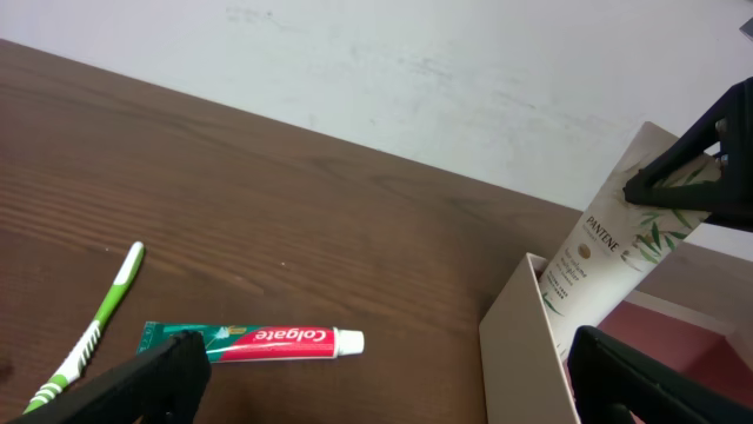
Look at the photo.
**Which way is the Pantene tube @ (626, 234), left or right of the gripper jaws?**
right

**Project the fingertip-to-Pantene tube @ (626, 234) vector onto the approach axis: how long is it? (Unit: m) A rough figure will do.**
0.13

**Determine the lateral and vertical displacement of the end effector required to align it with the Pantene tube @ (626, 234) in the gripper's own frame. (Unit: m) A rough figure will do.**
right: 0.15, down: 0.04

